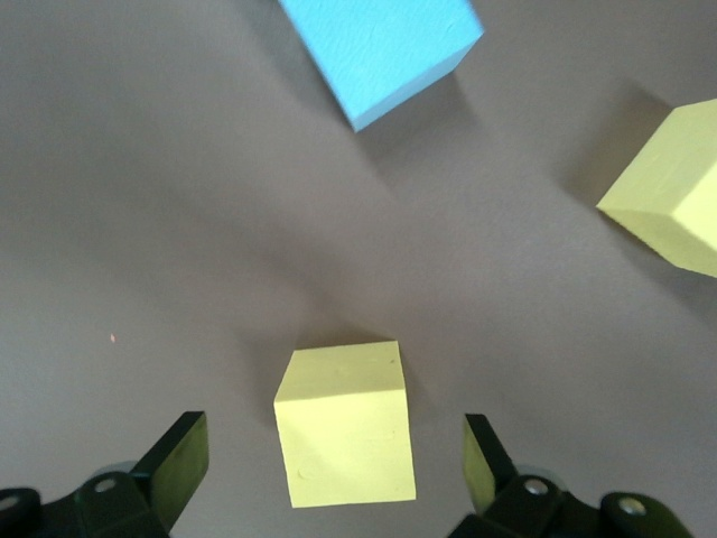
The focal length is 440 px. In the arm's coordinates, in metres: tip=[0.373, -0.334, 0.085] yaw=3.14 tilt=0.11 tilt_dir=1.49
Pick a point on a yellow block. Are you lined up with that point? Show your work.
Yellow block: pixel (340, 402)
Spot straight below the gripper: (341, 381)
Error right in the image ≈ 0.000 m
Error up in the image ≈ -0.006 m
Image right, in the arm's axes = (cos(yaw), sin(yaw)) = (cos(3.14), sin(3.14)) = (-1.000, 0.002)
Image up, in the arm's axes = (-sin(yaw), cos(yaw)) = (-0.002, -1.000)
Move = error right × image right + error up × image up = 0.000 × (-1.000, 0.002) + (-0.006) × (-0.002, -1.000) = (0.000, 0.006) m
Target = tip + move = (0.373, -0.334) + (0.000, 0.006) = (0.373, -0.328) m
Distance to move = √(0.000² + 0.006²) = 0.006 m
Lined up (within 0.02 m)? 0.006 < 0.02, so yes
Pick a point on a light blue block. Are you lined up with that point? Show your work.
Light blue block: pixel (376, 50)
Spot straight below the gripper: (341, 381)
Error right in the image ≈ 0.019 m
Error up in the image ≈ 0.144 m
Image right, in the arm's axes = (cos(yaw), sin(yaw)) = (cos(3.14), sin(3.14)) = (-1.000, 0.002)
Image up, in the arm's axes = (-sin(yaw), cos(yaw)) = (-0.002, -1.000)
Move = error right × image right + error up × image up = 0.019 × (-1.000, 0.002) + 0.144 × (-0.002, -1.000) = (-0.019, -0.144) m
Target = tip + move = (0.373, -0.334) + (-0.019, -0.144) = (0.354, -0.478) m
Distance to move = √((-0.019)² + (-0.144)²) = 0.145 m
Lined up (within 0.02 m)? 0.145 ≥ 0.02, so no
